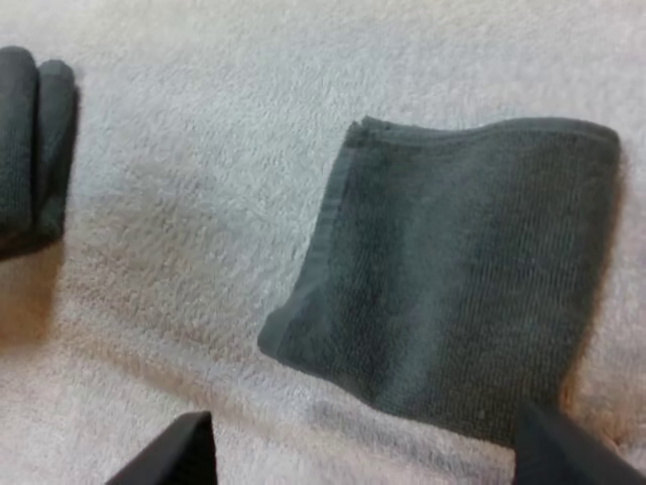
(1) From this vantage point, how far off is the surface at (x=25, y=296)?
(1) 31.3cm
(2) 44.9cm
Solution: 2
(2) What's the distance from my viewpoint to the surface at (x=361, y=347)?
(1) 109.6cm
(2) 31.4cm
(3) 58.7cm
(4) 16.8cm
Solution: 2
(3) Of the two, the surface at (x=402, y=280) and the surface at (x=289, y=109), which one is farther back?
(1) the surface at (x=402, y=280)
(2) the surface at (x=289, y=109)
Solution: 2
